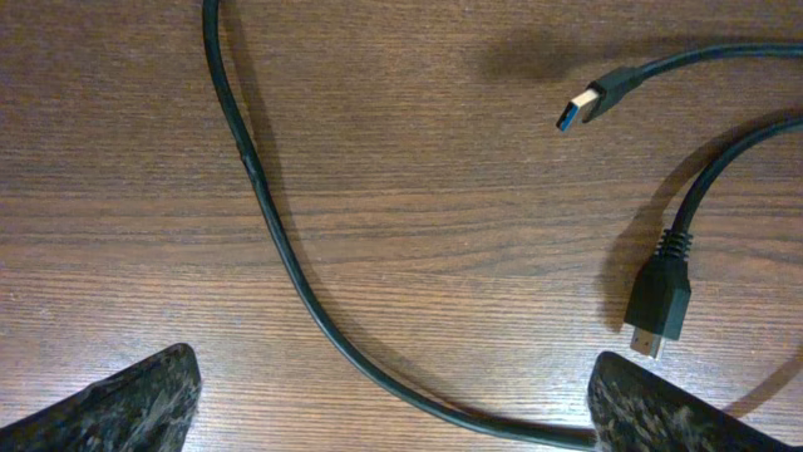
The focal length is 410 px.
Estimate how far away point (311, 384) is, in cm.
17.8
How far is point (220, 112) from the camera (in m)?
0.169
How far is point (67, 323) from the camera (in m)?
0.175
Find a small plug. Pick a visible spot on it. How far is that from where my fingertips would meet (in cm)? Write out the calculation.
Where the fingertips would meet: pixel (398, 370), depth ≈ 9.5 cm
Small plug: pixel (661, 288), depth ≈ 16.2 cm
Forward = object depth - fingertip depth = 16.2 - 9.5 = 6.7 cm
Right of the fingertips ≈ 10.5 cm
Down from the fingertips ≈ -0.9 cm
Distance = √(forward² + right² + down²) = √(6.7² + 10.5² + (-0.9)²) = 12.5 cm
